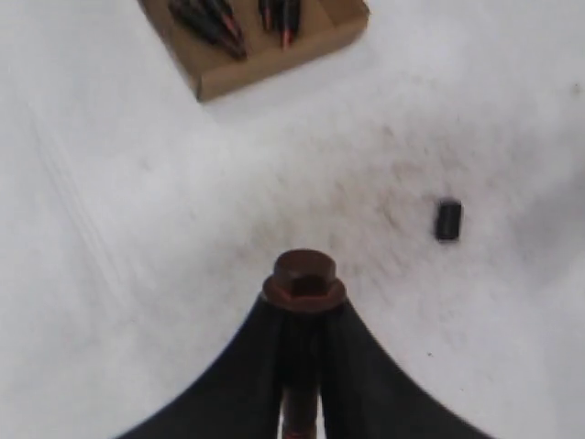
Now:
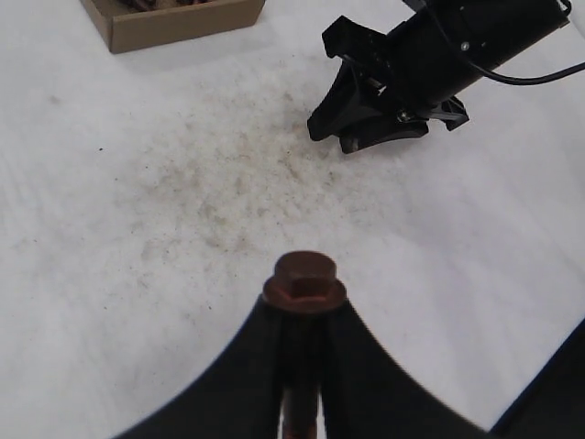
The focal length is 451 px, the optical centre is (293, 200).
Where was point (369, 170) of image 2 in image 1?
[479, 210]
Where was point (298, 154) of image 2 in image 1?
[399, 199]
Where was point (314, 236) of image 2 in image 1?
[415, 296]
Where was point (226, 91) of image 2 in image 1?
[318, 131]
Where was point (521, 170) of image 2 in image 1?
out of view
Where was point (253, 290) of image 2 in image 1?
hidden
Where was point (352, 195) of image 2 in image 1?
[458, 243]
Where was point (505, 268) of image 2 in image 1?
out of view
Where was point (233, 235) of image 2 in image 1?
hidden
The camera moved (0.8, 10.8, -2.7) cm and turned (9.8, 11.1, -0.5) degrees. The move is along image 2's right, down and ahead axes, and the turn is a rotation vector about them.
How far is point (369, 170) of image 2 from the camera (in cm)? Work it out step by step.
Same point in image 1: (479, 210)
Lens distortion: small
Corrected for the turn = (479, 210) rotated by (-9.8, -11.1, 0.5) degrees = (385, 287)
Parallax in y = 287 - 170 = 117 px
Pixels from centre = 287 - 200 = 87 px
Depth = (focal length * move down - pixels from centre * move ahead) / parallax = (451 * 10.8 - 87 * (-2.7)) / 117 = (4870.8 - (-234.9)) / 117 = 5105.7 / 117 = 43.6 cm
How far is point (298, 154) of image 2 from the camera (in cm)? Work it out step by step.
Same point in image 1: (399, 199)
Lens distortion: small
Corrected for the turn = (399, 199) rotated by (-9.8, -11.1, 0.5) degrees = (310, 277)
Parallax in y = 277 - 154 = 123 px
Pixels from centre = 277 - 200 = 77 px
Depth = (focal length * move down - pixels from centre * move ahead) / parallax = (451 * 10.8 - 77 * (-2.7)) / 123 = (4870.8 - (-207.9)) / 123 = 5078.7 / 123 = 41.3 cm
